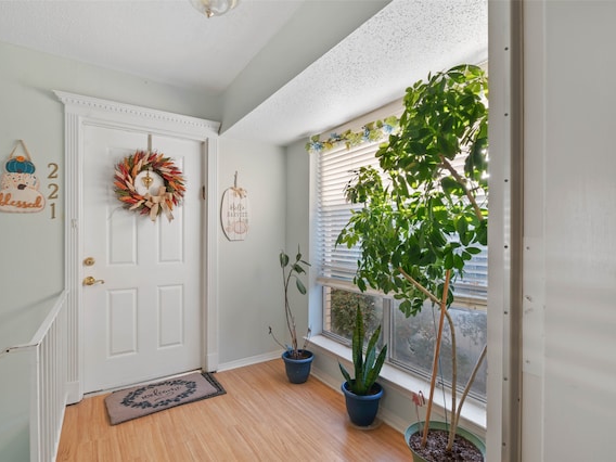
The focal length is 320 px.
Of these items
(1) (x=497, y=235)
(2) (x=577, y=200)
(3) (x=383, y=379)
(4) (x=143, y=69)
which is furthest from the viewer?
(4) (x=143, y=69)

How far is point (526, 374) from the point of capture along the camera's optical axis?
2.52 ft

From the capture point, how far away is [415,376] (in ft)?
6.89

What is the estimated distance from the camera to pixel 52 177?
7.37 feet

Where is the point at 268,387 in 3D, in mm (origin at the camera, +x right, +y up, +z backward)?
(-320, -1269, -2580)

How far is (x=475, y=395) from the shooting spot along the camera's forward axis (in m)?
1.77

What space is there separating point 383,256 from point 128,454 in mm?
1807

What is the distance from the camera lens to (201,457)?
1.79m

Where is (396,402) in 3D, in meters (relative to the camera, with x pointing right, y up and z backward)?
(0.56, -1.10, -2.04)

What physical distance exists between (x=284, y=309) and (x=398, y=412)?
1466 mm

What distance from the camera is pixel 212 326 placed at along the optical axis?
2854mm

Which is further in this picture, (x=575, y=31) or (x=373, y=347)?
(x=373, y=347)

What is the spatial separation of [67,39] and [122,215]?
123 cm

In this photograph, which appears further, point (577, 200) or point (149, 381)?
point (149, 381)

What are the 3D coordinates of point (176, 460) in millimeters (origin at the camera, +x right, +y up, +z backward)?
(-731, -1273, -1764)

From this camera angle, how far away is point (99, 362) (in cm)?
245

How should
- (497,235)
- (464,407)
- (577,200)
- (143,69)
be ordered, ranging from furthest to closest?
(143,69) → (464,407) → (497,235) → (577,200)

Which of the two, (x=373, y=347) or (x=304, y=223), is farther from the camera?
(x=304, y=223)

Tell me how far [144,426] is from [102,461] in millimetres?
310

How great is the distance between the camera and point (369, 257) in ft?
5.52

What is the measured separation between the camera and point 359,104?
2.19 m

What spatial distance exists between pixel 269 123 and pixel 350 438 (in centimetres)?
228

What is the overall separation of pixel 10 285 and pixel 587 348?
9.69 feet
